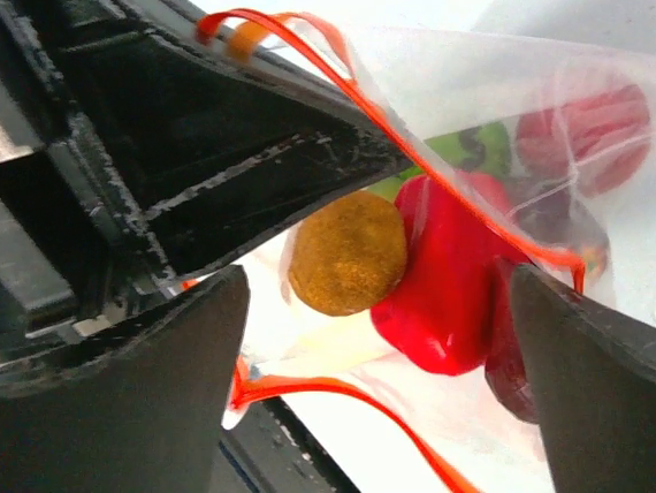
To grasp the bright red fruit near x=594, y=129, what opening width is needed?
8.4 centimeters.
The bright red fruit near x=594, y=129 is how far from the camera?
33.6 centimeters.
